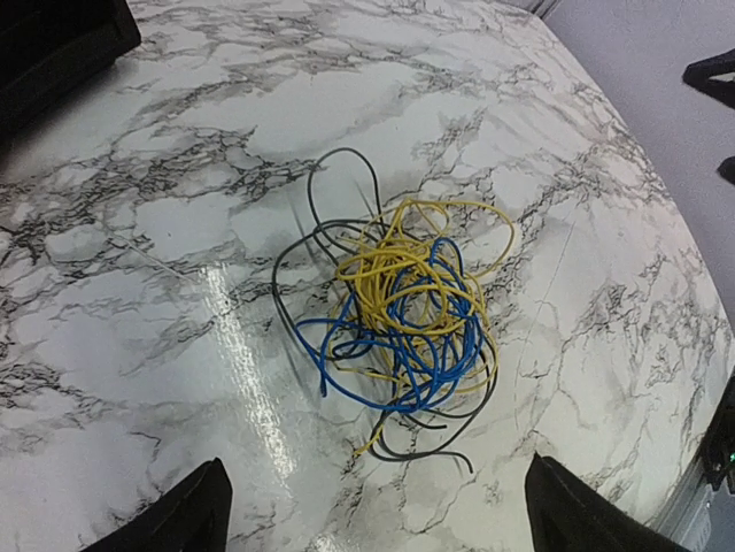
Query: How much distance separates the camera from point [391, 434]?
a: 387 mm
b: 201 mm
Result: b
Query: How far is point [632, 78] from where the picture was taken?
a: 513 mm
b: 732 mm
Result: a
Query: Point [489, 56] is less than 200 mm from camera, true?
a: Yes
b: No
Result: b
